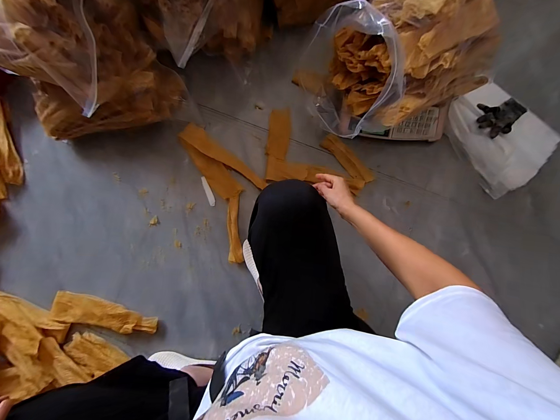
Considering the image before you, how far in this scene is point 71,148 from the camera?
0.79 metres

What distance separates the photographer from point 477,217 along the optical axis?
30.73 inches

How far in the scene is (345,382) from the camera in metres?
0.21

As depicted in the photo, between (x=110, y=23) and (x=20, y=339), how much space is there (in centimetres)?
87.3

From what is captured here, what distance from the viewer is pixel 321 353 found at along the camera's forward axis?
0.27 meters

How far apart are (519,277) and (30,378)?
1496 millimetres

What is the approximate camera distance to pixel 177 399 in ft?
1.38

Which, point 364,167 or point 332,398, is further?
point 364,167

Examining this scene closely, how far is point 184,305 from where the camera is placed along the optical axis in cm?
73.7

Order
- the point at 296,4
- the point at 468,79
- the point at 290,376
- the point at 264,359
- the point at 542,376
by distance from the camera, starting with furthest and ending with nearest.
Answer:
the point at 296,4 > the point at 468,79 > the point at 264,359 > the point at 290,376 > the point at 542,376

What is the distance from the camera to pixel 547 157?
79.2 cm

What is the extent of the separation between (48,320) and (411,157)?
4.050 feet

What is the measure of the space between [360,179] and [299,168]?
198mm

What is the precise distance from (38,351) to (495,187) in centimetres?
145.0

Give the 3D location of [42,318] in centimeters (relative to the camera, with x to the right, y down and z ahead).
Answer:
(-70.0, 31.8, 70.4)

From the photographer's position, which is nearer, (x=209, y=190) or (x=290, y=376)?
(x=290, y=376)

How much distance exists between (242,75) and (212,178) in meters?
0.37

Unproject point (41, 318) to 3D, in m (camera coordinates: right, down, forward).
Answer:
(-0.700, 0.320, 0.703)

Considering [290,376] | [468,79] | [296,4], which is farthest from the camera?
[296,4]

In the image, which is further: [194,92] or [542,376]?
[194,92]

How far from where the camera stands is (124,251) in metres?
0.75

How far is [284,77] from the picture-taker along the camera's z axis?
34.35 inches

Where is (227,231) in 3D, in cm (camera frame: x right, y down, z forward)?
(-16.4, 6.7, 75.3)
